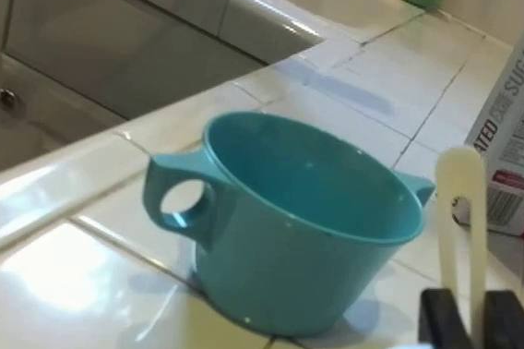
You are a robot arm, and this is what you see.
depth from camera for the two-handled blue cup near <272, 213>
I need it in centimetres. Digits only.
23.6
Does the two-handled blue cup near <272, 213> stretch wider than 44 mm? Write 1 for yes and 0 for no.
1
